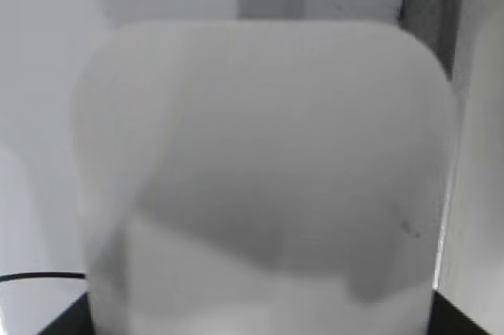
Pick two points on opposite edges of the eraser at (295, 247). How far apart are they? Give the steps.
Actual size ≈ 6.0 cm
Edge pixels: (84, 247), (435, 247)
Size in pixels = 435 − 84 = 351 px
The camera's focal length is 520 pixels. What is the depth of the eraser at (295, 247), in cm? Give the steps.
Depth = focal length × actual size / size in pixels = 520 × 6.0 / 351 = 8.9 cm
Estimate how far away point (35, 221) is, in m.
0.157
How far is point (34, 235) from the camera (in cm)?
15.9
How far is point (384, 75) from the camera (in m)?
0.078
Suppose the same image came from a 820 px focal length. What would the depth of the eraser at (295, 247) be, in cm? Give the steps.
Depth = focal length × actual size / size in pixels = 820 × 6.0 / 351 = 14.0 cm
